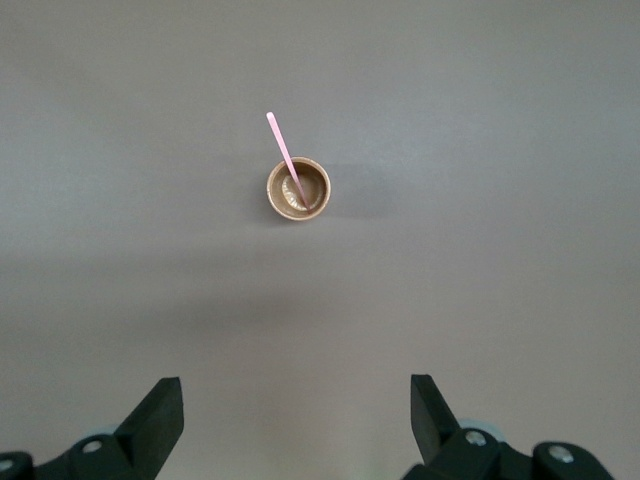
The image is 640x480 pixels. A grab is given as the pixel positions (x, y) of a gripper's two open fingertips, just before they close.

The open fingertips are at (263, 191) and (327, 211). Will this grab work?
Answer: Yes

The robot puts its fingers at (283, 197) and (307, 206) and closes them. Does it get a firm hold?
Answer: No

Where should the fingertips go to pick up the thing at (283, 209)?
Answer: [[267, 174], [333, 184]]

